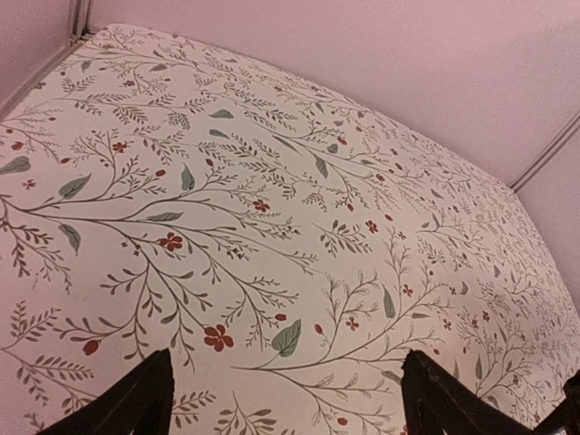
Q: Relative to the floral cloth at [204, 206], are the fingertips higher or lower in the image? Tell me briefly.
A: The fingertips are lower in the image.
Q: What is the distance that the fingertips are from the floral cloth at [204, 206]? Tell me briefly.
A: The separation between the fingertips and the floral cloth at [204, 206] measures 17.5 cm.
